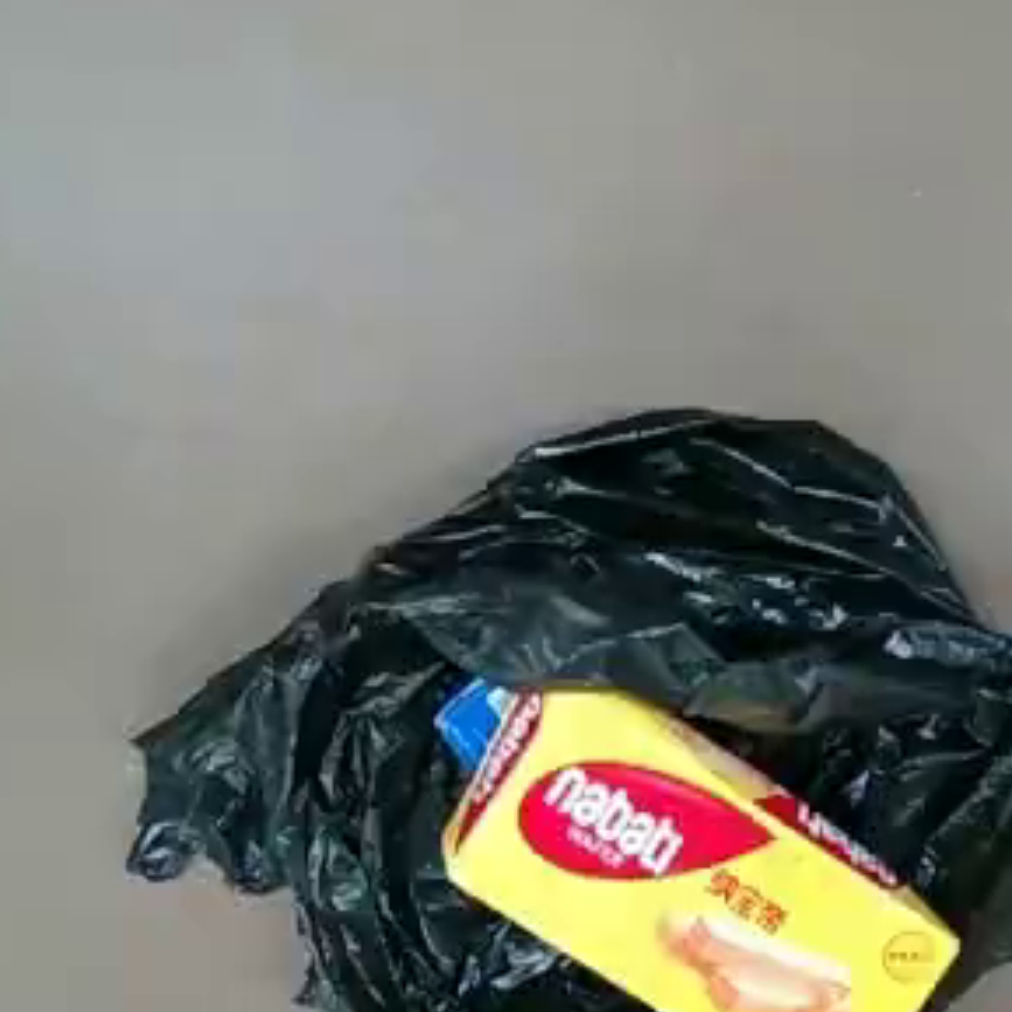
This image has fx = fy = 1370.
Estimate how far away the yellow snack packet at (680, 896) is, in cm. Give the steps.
Physical span ≈ 10.3 cm
Edge pixels: (621, 990), (758, 775)
Span in the image = √((758 − 621)² + (990 − 775)²) = 255 px
Distance = focal length × physical span ÷ span in the image = 1370 × 10.3 ÷ 255 = 55.3 cm
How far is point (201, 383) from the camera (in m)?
0.587
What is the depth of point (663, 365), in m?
0.591
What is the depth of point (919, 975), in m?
0.567
